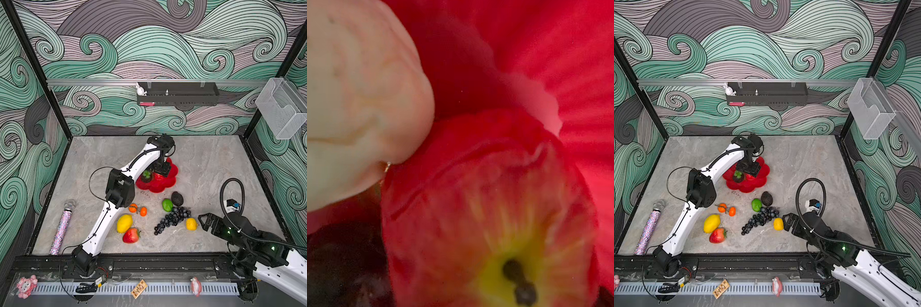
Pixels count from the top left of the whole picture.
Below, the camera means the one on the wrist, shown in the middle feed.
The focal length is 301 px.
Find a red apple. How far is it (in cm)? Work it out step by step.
Position in the image: (490, 222)
Endpoints: (388, 262), (595, 226)
Apparent size = √((595 - 388)² + (262 - 226)²) = 210 px
True size ≈ 5.7 cm
Depth = focal length × true size / apparent size = 301 × 5.7 / 210 = 8.2 cm
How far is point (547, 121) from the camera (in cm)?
12.8
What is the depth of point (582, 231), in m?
0.081
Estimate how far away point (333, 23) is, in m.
0.072
